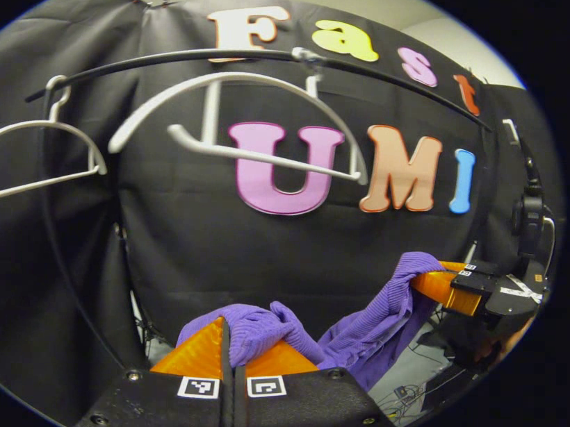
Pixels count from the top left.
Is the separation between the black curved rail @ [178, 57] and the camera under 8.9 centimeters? no
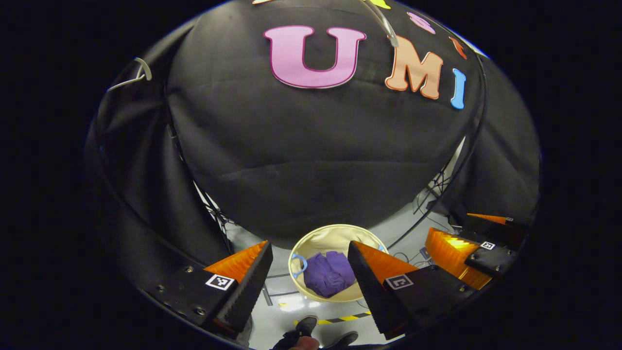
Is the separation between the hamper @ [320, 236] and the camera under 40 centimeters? no
